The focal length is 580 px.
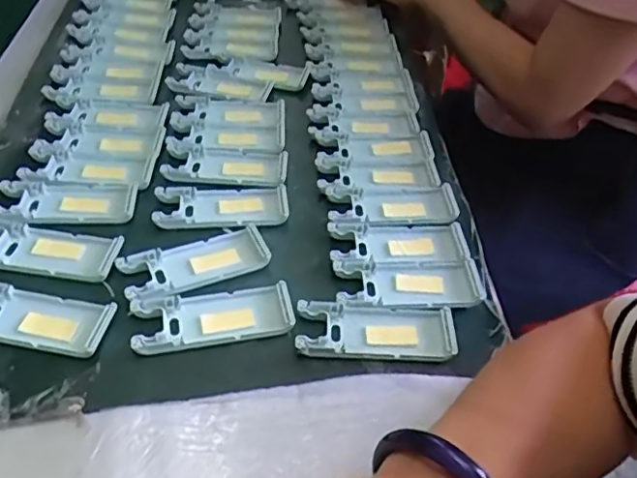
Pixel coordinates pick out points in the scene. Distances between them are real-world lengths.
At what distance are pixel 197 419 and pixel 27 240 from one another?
0.672 feet

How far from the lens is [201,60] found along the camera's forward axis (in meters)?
0.631

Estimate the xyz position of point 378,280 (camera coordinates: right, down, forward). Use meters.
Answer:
(0.044, 0.030, 0.428)

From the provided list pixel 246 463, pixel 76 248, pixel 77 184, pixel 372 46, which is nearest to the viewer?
pixel 246 463

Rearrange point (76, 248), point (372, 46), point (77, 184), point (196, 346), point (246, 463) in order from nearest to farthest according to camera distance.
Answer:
point (246, 463), point (196, 346), point (76, 248), point (77, 184), point (372, 46)

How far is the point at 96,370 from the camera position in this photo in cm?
36.1

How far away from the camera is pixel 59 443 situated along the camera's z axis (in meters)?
0.313

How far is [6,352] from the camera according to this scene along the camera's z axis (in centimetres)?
36.5

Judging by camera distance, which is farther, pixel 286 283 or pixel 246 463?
pixel 286 283

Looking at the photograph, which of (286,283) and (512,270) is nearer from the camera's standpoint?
(286,283)

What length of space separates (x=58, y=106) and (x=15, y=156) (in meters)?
0.083

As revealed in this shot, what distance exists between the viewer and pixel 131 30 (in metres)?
0.670

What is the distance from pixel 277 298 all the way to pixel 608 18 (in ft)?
1.216

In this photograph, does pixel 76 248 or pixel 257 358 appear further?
pixel 76 248

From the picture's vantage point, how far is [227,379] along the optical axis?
1.252ft

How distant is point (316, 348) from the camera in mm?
378

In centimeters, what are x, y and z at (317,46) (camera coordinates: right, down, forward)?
(-0.2, -21.6, 65.6)

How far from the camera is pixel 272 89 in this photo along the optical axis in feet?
1.988

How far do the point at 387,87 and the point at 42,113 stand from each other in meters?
0.341

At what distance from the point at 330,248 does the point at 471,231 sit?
4.56 inches

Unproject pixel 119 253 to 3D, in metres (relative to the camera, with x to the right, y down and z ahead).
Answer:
(-0.143, 0.011, 0.419)

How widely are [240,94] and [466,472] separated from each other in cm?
45.1

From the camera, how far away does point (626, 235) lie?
0.706 metres
